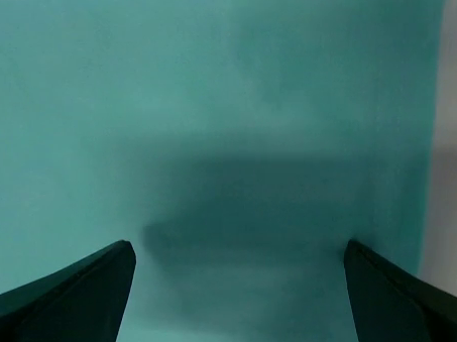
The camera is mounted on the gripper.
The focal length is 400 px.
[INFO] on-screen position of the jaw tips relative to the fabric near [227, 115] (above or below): below
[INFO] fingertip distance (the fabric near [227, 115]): 50 mm
